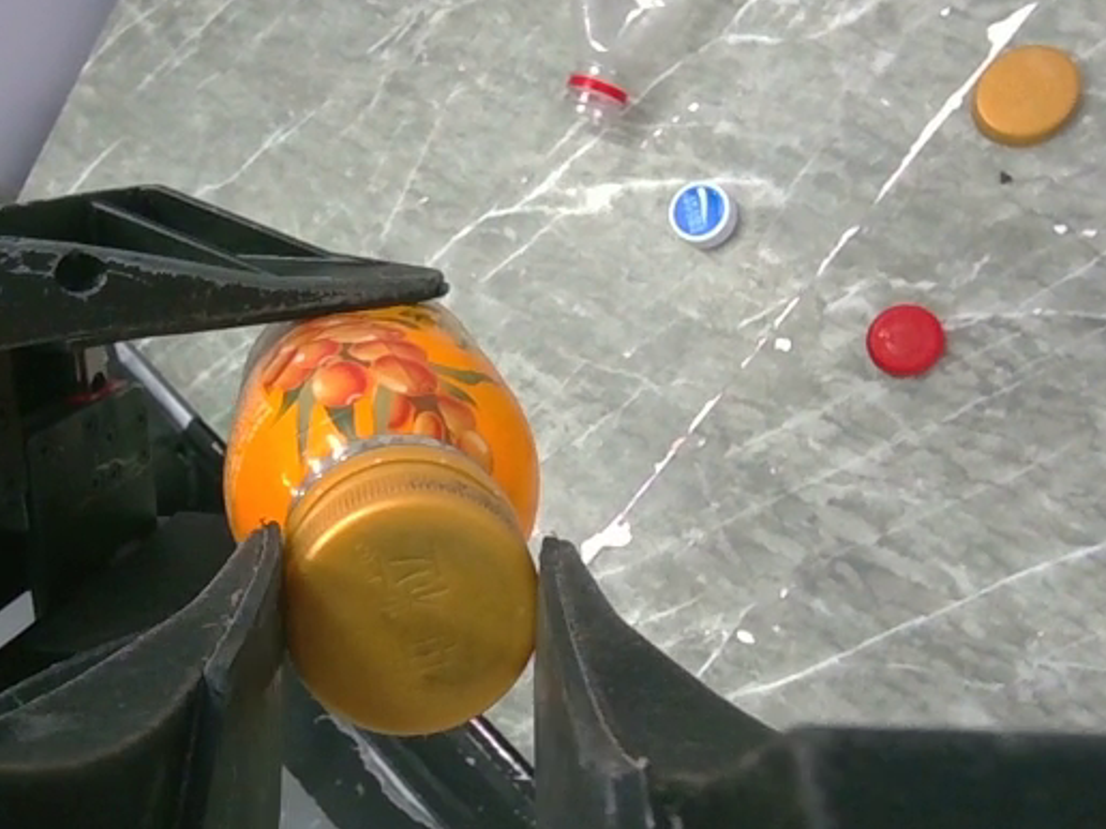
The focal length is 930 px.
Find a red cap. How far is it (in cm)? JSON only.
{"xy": [905, 341], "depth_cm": 41.2}
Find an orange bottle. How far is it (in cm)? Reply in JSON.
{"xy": [382, 444], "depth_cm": 15.4}
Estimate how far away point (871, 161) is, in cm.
42.8
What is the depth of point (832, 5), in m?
0.435
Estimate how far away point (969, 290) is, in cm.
40.9
